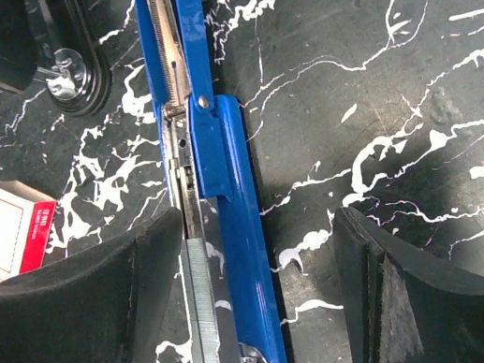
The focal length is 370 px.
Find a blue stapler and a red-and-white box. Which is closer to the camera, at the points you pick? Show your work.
Blue stapler: pixel (200, 127), depth ≈ 15.6 cm
Red-and-white box: pixel (16, 221), depth ≈ 21.2 cm
Compare the depths: 15.6 < 21.2
Answer: blue stapler
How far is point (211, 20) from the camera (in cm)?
18.7
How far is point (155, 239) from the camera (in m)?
0.11
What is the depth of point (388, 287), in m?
0.08
